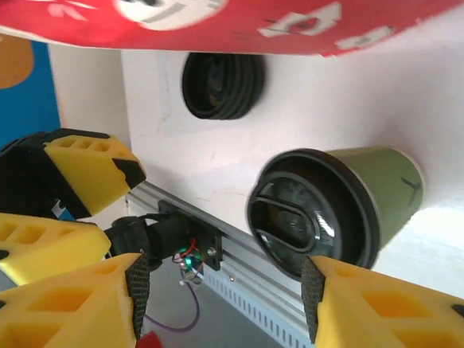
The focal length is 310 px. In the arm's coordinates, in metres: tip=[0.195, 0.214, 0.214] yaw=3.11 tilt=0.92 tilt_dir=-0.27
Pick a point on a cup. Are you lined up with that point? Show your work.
Cup: at (337, 204)
Where the gripper would land if it went straight down: (459, 156)
Error right in the image ≈ -0.020 m
Error up in the image ≈ -0.011 m
Image right, in the arm's axes = (cos(yaw), sin(yaw)) = (cos(3.11), sin(3.11)) = (-1.000, 0.032)
Image up, in the arm's axes = (-sin(yaw), cos(yaw)) = (-0.032, -1.000)
Move = error right · image right + error up · image up = -0.020 · (-1.000, 0.032) + (-0.011) · (-0.032, -1.000) = (0.020, 0.010) m
New position = tip + move = (0.195, 0.214) + (0.020, 0.010) = (0.215, 0.224) m
Length of the move = √(0.020² + 0.010²) = 0.022 m
Lined up (within 0.02 m)? 0.022 ≥ 0.02, so no
